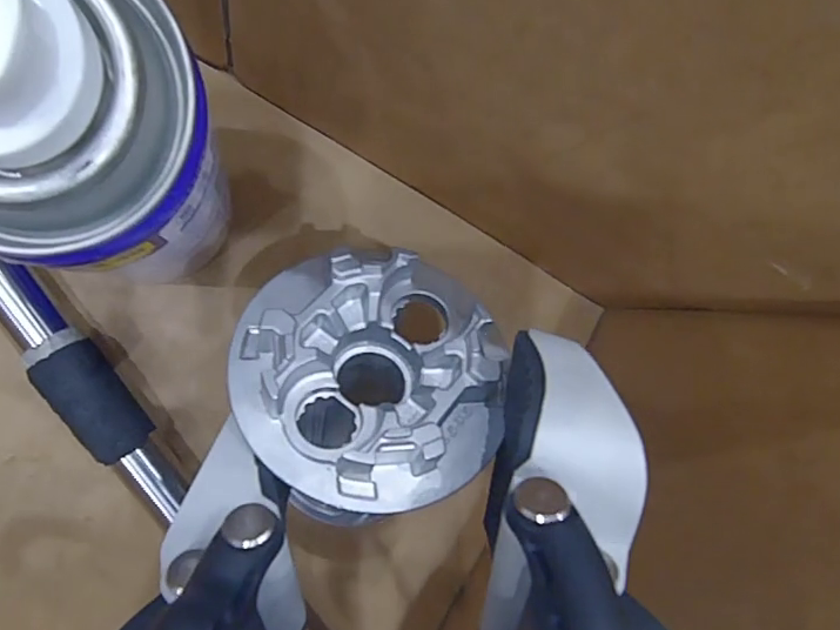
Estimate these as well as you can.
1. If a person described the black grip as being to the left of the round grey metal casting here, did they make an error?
No
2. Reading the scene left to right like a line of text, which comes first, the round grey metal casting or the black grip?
The black grip
